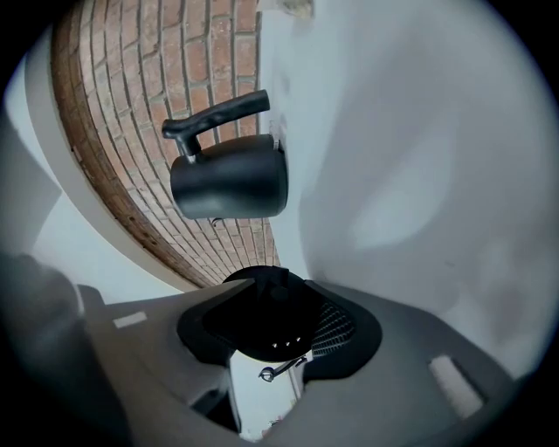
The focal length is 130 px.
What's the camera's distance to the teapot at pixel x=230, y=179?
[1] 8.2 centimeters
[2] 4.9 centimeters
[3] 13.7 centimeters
3
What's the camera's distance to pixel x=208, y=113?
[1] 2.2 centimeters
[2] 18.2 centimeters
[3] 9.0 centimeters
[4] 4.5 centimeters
3
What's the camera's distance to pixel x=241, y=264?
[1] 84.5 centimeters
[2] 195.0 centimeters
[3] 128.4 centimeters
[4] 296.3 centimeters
1
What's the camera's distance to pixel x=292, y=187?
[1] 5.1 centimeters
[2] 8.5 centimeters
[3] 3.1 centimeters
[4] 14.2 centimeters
4
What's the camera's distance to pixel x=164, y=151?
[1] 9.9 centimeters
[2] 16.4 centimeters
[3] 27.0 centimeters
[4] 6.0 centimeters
3
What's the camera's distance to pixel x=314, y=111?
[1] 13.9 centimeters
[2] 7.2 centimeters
2
